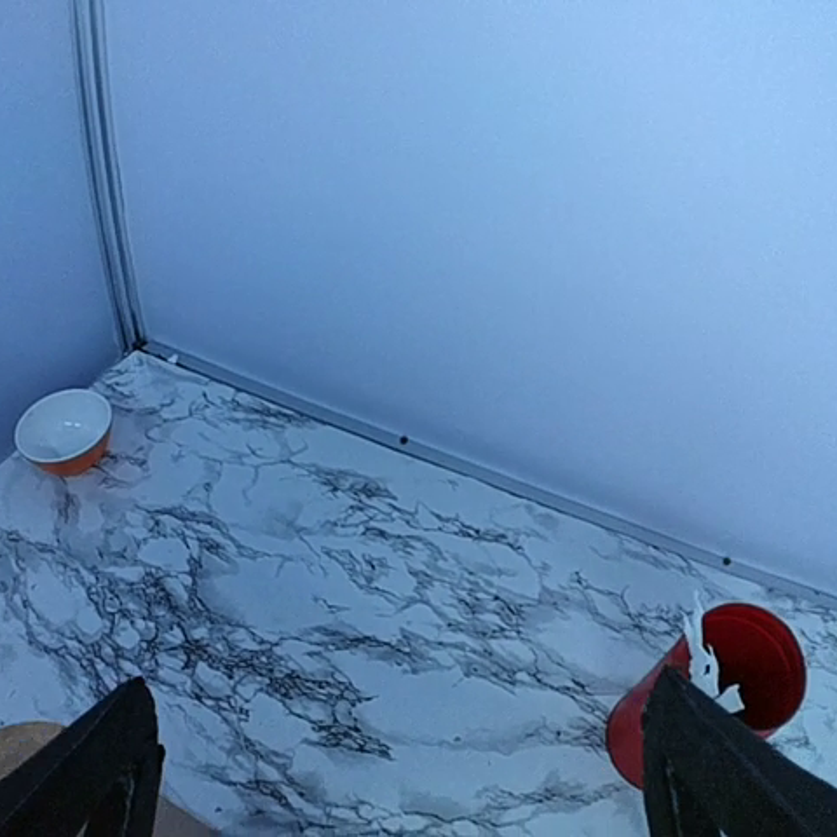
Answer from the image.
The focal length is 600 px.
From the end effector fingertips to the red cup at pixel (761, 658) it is 17 inches.
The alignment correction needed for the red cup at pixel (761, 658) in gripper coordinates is 11 inches to the right and 10 inches down.
